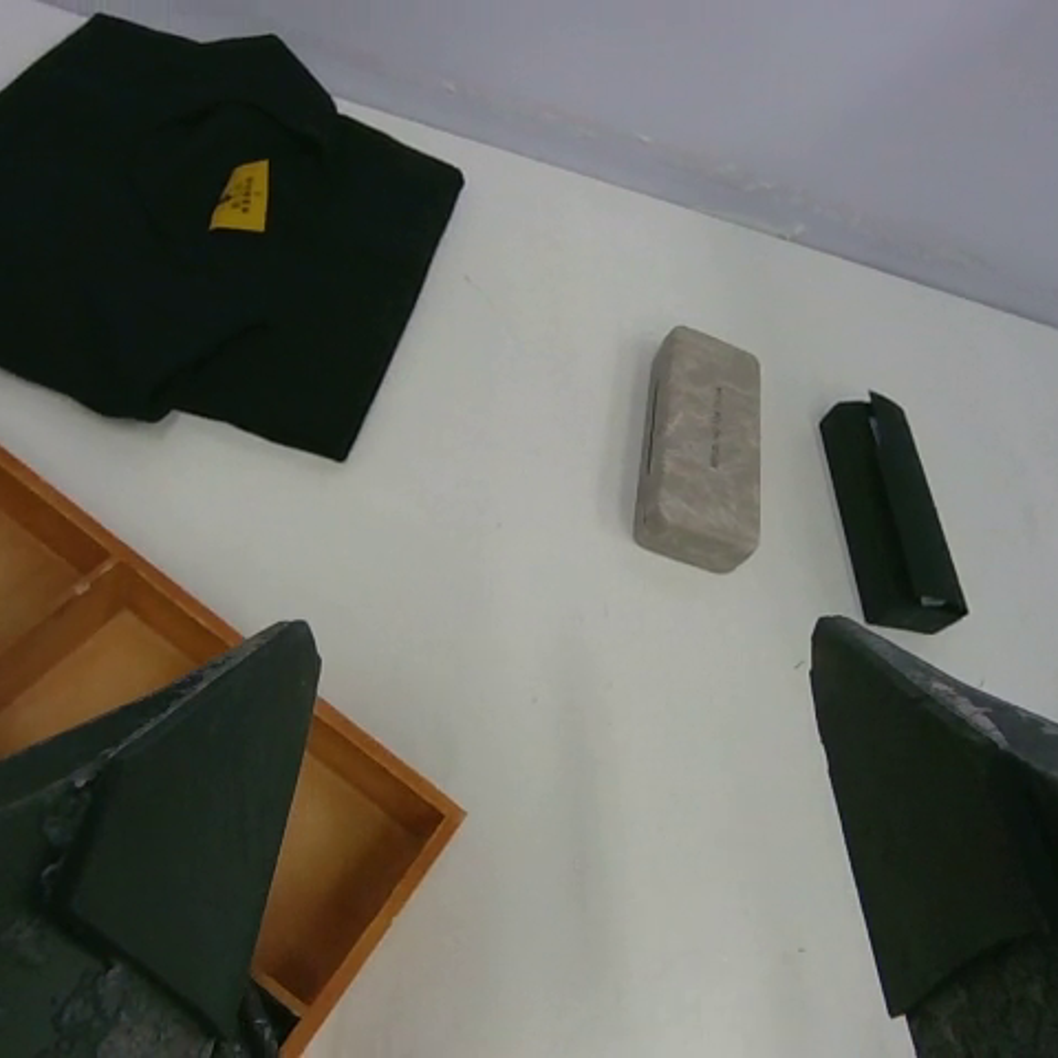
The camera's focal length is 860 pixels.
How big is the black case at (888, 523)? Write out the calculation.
Actual size ≈ 16.1 cm
Opposite edges: (851, 402), (922, 632)
Apparent size = sqrt((922 - 851)^2 + (632 - 402)^2) = 241 px
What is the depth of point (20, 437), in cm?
39.4
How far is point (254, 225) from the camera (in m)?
0.478
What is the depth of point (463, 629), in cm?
42.9
